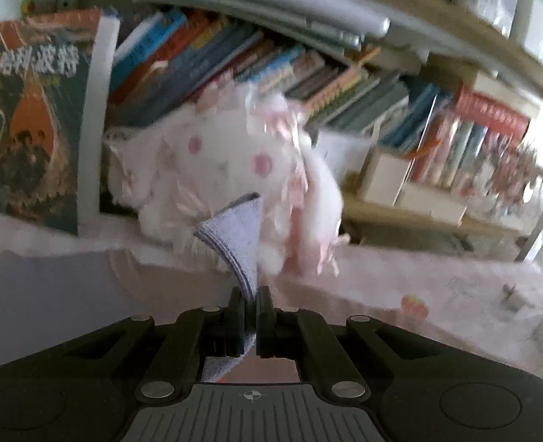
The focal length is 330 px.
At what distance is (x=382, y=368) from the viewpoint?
6.7cm

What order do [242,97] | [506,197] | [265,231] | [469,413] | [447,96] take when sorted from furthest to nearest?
1. [506,197]
2. [447,96]
3. [265,231]
4. [242,97]
5. [469,413]

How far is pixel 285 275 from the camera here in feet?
1.09

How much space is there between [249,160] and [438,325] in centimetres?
27.4

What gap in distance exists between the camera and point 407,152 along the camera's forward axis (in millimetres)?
433

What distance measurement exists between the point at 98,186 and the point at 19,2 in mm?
345

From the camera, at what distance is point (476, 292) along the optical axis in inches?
15.24

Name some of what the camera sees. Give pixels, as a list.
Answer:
- lavender cuff (239, 237)

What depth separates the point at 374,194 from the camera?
1.443 feet

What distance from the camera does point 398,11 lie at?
0.36 meters

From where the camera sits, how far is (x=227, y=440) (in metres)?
0.04

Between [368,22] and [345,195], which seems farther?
[345,195]

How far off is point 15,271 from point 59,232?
8.2 cm

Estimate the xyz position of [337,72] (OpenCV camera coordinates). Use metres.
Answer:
(0.089, -0.197, 0.395)

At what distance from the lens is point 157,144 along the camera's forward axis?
0.30 meters

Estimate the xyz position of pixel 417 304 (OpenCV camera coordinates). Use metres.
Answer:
(0.172, 0.098, 0.347)

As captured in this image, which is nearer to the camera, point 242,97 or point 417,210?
point 242,97

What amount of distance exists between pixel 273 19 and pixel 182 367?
347 mm
